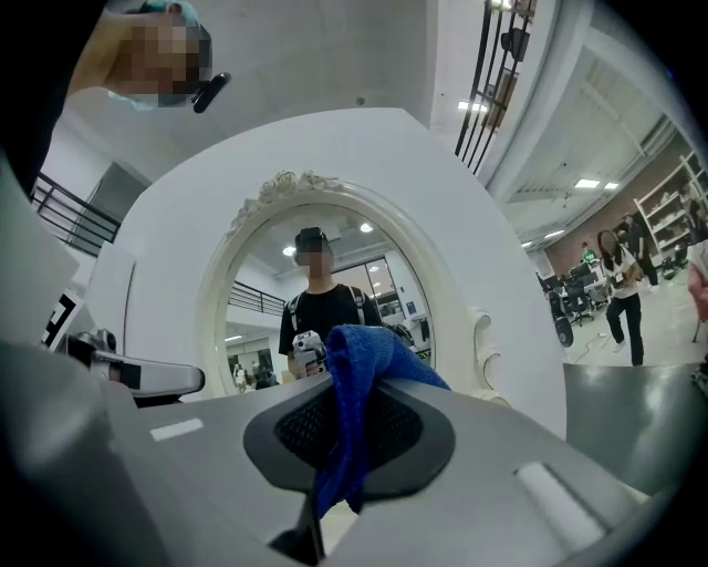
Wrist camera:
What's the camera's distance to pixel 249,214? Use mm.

364 mm, roughly.

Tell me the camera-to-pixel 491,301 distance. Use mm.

Pixel 491,301 sits about 243 mm away.

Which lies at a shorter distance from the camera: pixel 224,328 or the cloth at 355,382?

It's the cloth at 355,382.

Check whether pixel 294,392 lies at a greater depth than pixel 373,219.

no

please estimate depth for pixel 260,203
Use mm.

Somewhere near 363 mm.

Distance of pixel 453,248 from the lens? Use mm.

Looks like 284 mm.

